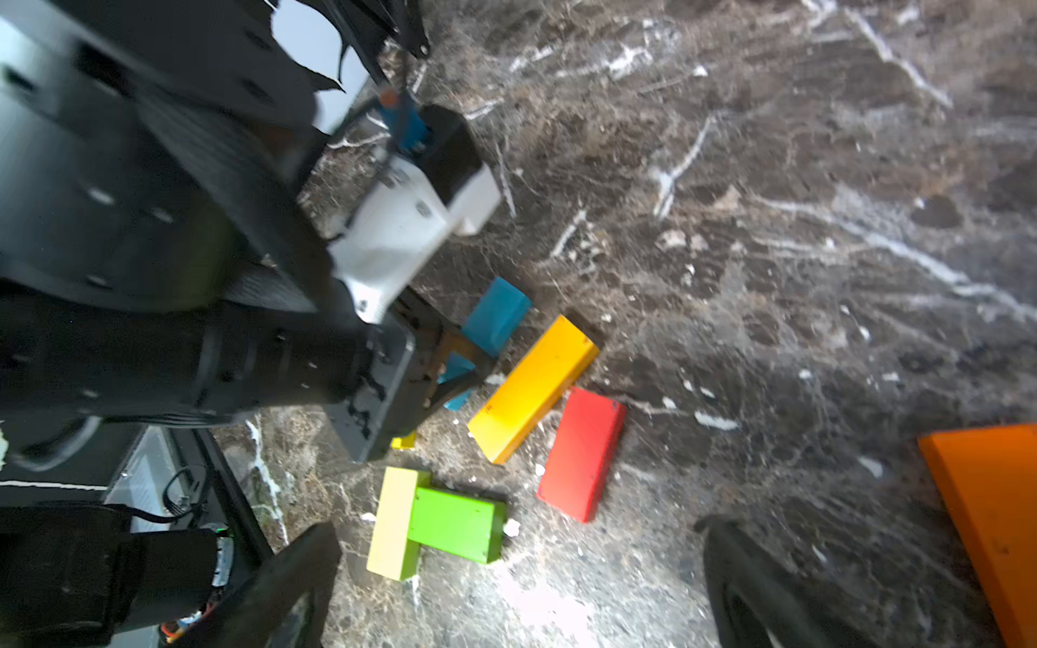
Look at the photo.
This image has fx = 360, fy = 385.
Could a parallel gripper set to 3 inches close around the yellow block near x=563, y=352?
yes
